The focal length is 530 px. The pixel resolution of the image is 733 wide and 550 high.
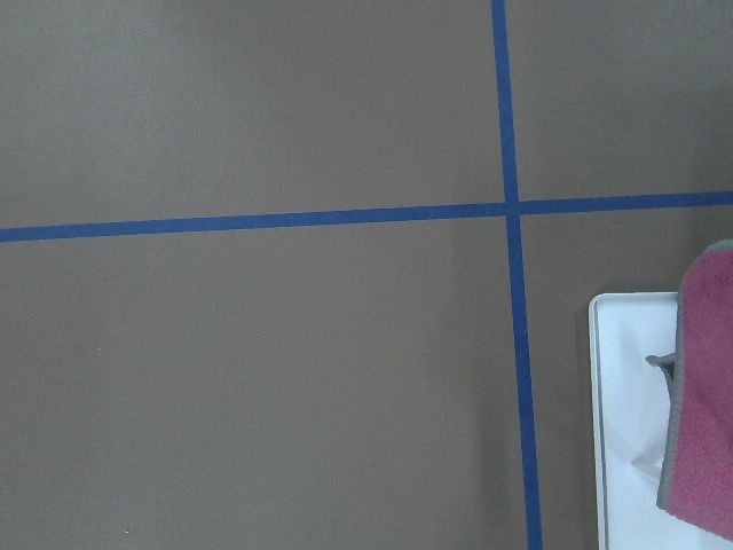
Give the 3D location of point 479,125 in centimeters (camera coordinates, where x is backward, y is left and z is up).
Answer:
(-39.5, -8.3, 11.3)

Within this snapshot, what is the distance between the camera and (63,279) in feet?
1.303

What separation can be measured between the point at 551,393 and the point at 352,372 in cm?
14.2

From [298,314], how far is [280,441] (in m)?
0.092

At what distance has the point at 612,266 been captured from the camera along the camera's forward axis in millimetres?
382

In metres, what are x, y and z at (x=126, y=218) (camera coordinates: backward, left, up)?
(-0.399, 0.180, 0.045)

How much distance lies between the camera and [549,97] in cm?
39.4

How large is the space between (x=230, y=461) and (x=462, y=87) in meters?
0.321

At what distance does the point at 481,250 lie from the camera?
1.270 ft

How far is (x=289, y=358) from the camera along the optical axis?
15.19 inches

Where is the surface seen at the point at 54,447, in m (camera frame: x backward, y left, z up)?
(-0.387, 0.228, -0.123)

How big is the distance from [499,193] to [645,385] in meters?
0.170

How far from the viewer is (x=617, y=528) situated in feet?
1.200

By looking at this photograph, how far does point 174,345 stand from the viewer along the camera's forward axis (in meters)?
0.390

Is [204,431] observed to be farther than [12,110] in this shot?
No

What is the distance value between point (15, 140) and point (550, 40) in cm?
41.4

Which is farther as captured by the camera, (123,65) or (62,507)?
(123,65)

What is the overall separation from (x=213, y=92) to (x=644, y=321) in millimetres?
358

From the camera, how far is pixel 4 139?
408mm

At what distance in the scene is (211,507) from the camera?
0.379m
